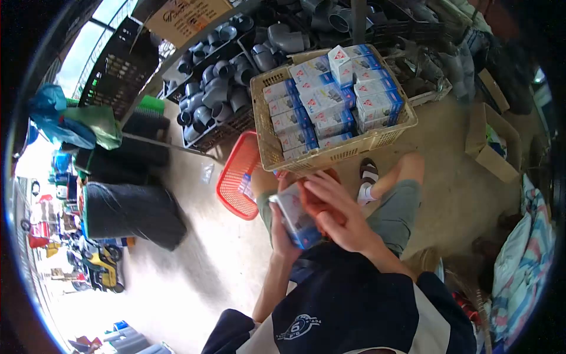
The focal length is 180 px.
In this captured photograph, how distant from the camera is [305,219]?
0.355 metres

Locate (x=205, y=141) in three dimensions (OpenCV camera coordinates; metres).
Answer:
(-0.534, -0.256, 1.093)

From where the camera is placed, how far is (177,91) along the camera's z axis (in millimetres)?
1120

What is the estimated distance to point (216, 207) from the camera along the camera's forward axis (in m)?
1.252

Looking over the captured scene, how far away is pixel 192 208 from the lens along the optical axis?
1.331 metres

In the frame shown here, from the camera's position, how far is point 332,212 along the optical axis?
0.270m

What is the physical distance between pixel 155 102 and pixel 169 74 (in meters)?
1.103

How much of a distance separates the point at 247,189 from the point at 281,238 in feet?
2.707

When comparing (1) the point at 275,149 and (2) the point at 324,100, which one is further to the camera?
(1) the point at 275,149

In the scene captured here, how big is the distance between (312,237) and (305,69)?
1.742 feet

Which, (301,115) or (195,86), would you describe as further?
(195,86)

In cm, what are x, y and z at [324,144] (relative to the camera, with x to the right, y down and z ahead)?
(13.2, -12.6, 61.0)

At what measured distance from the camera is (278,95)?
62.9cm

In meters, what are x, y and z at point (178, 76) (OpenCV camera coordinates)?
(-0.445, -0.426, 0.554)

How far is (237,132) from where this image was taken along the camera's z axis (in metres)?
1.033

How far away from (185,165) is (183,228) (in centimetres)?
55.1

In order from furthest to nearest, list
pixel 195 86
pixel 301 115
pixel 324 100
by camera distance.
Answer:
pixel 195 86
pixel 301 115
pixel 324 100

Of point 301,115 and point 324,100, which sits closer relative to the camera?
point 324,100

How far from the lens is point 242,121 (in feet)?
3.159

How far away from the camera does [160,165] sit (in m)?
1.415

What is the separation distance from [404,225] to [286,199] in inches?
15.03

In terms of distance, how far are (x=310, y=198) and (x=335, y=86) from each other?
1.373 ft

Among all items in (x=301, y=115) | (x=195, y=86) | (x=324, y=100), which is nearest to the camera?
(x=324, y=100)
